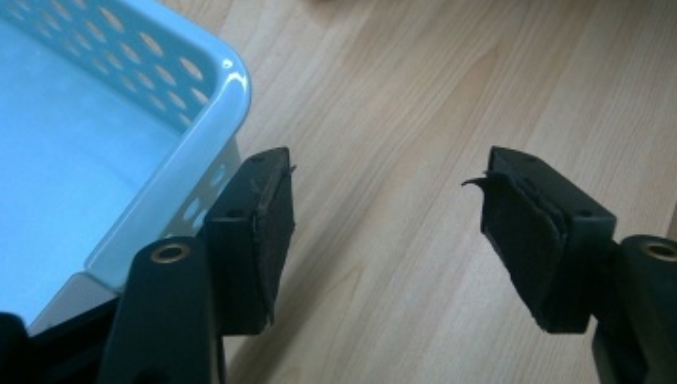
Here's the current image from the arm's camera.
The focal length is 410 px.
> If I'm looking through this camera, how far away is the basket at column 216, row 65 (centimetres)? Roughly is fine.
11 cm
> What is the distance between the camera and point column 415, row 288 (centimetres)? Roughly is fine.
18 cm
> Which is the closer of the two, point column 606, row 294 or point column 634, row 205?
point column 606, row 294
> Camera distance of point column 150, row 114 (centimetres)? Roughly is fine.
19 cm
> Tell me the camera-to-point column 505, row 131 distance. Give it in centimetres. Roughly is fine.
21 cm
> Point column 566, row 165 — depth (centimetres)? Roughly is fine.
21 cm
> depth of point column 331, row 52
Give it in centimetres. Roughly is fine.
21 cm
